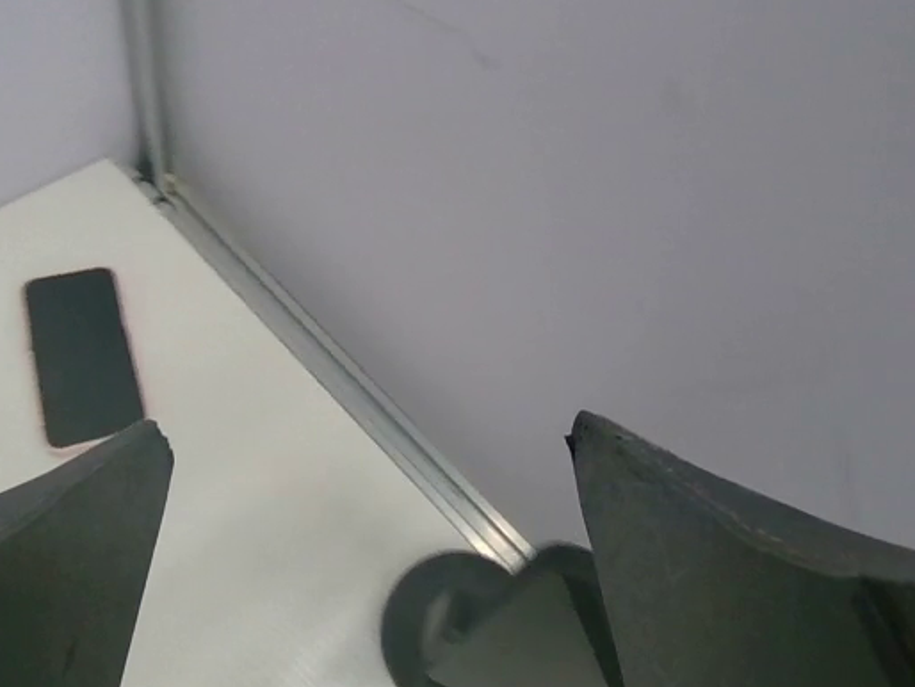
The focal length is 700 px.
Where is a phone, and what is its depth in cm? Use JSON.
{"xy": [82, 358], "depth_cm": 51.9}
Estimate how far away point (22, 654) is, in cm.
8.8
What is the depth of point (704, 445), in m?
0.367
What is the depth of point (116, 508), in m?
0.119
